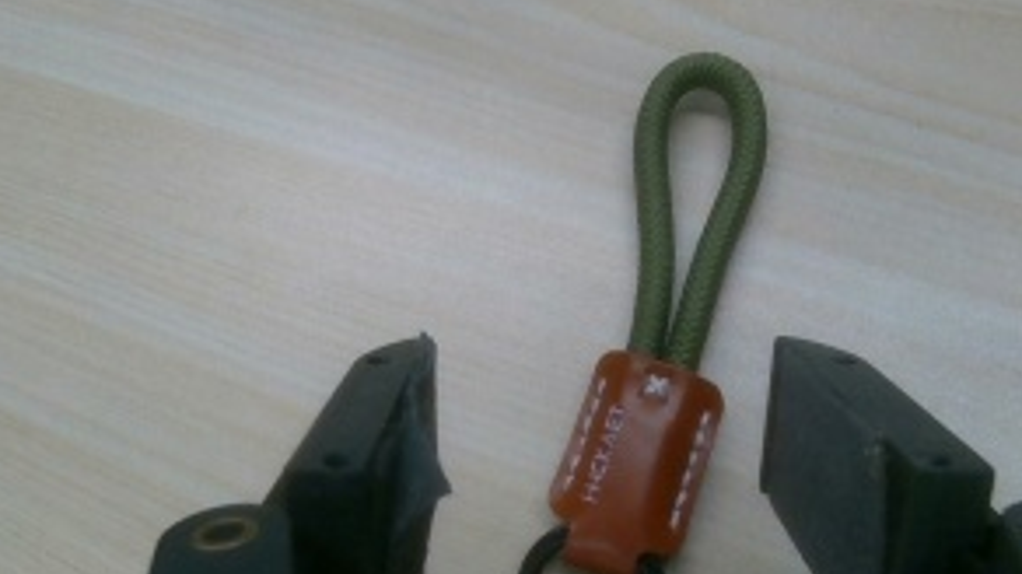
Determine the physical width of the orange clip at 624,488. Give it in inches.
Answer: 0.9 inches.
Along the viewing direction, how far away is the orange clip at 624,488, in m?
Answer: 0.135 meters.
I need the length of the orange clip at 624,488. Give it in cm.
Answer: 4.0 centimeters.
